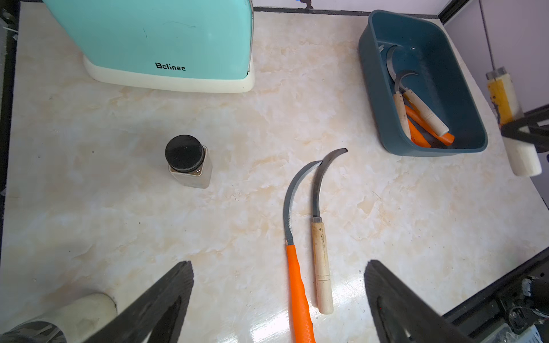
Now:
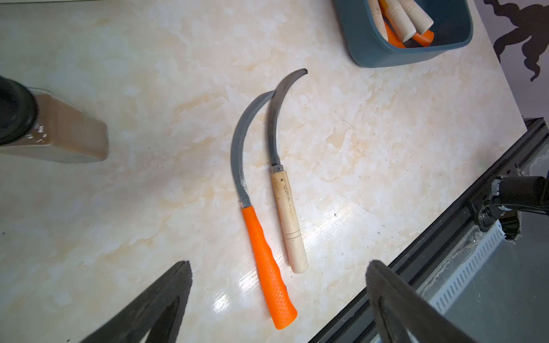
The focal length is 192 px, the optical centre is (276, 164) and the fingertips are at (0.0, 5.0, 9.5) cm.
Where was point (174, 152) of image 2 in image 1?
[247, 191]
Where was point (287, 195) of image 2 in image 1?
[323, 242]
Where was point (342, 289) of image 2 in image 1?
out of view
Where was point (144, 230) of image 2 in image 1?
[217, 244]
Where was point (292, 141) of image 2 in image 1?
[330, 201]
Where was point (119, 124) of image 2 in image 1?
[219, 166]
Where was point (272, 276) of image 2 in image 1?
[303, 309]
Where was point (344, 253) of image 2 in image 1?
[365, 311]
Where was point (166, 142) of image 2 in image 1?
[244, 183]
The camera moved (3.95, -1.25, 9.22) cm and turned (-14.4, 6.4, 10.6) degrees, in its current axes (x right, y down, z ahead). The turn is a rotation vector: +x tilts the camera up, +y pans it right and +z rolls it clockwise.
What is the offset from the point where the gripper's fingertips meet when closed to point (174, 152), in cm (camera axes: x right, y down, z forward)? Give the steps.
Same point in image 1: (247, 191)
Lens distortion: small
Without the rotation = (247, 191) rotated by (14.4, -6.4, -10.6) degrees = (226, 150)
Shift in x = 226 − 174 = 52 px
Pixels from centre = 226 − 276 = -50 px
Depth = (focal length × move right − pixels from centre × move ahead) / shift = (192 × 3.95 − (-50) × 9.22) / 52 = (758.4 − (-461)) / 52 = 1219.4 / 52 = 23.5 cm
Right of the camera = (x − centre x) × depth / focal length = (174 − 276) × 23.5 / 192 = -12.5 cm
Down from the camera = (y − centre y) × depth / focal length = (152 − 164) × 23.5 / 192 = -1.5 cm
Offset = (right, down, depth) − fingertips = (-12.5, -1.5, 23.5) − (0.0, 5.0, 9.5) = (-12.5, -6.5, 14.0) cm
Between the fingers? no
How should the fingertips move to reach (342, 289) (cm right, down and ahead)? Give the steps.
Same point in image 1: out of view, so can't triangulate
Depth ≈ 28.6 cm
Right of the camera ≈ 9.8 cm
Down from the camera ≈ 17.5 cm
Offset = (right, down, depth) − fingertips = (9.8, 17.5, 28.6) − (0.0, 5.0, 9.5) = (9.8, 12.5, 19.1) cm
Between the fingers? no
